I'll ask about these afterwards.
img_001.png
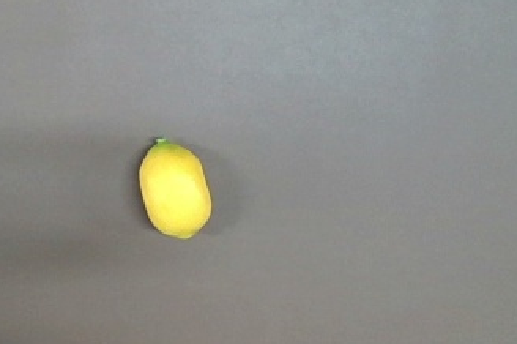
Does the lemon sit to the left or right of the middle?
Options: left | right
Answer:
left
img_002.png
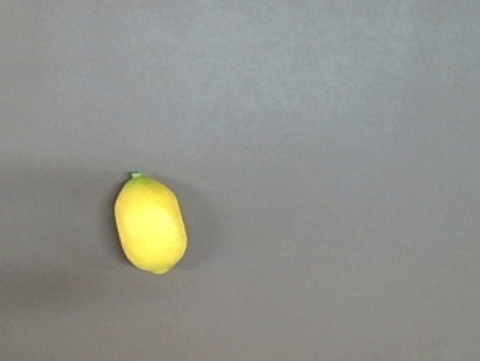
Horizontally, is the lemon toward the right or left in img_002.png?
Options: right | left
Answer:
left
